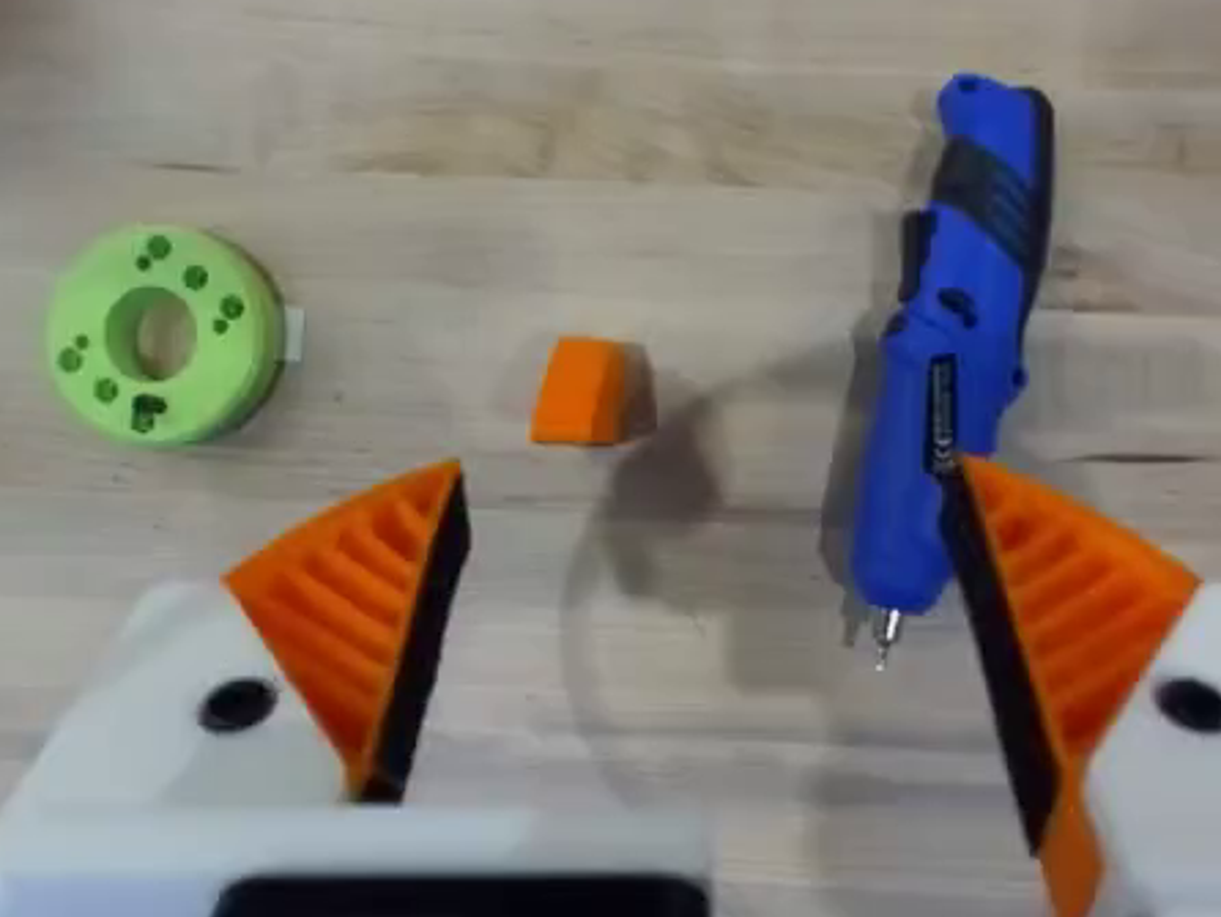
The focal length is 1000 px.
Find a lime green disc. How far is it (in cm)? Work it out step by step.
Position in the image: (151, 269)
Endpoints: (47, 329), (282, 343)
Apparent span = sqrt((282 - 47)^2 + (343 - 329)^2) = 235 px
Physical span: about 9.2 cm
Distance from the camera = focal length * physical span / apparent span = 1000 * 9.2 / 235 = 39.1 cm
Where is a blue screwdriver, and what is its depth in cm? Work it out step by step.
Position in the image: (981, 231)
Endpoints: (911, 610), (999, 84)
Apparent span = sqrt((999 - 911)^2 + (610 - 84)^2) = 533 px
Physical span: about 19.9 cm
Distance from the camera = focal length * physical span / apparent span = 1000 * 19.9 / 533 = 37.3 cm
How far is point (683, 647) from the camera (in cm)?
40.9
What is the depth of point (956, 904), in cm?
40.4
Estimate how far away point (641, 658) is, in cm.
40.9
